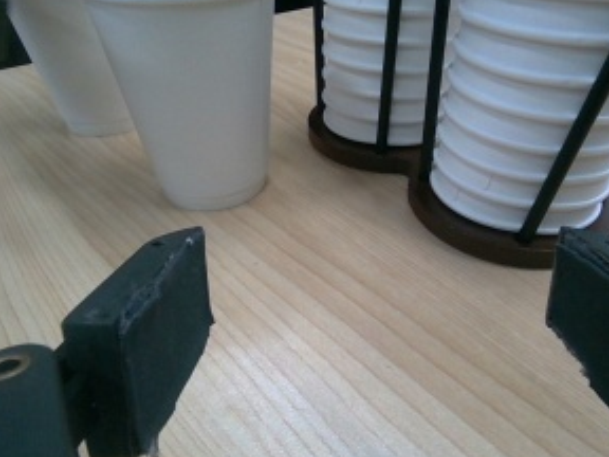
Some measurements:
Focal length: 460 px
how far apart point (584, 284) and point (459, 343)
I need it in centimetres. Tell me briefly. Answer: distance from point (584, 284) to point (459, 343) is roughly 10.4 cm
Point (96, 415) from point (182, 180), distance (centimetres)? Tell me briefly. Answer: The estimated distance from point (182, 180) to point (96, 415) is 18.3 cm.
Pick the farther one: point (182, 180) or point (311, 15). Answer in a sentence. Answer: Comparing how far point (182, 180) and point (311, 15) are from the camera, the farther is point (311, 15).
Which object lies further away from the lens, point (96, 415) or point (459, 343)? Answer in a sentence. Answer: In terms of distance to the camera, between point (96, 415) and point (459, 343) the larger belongs to point (459, 343).
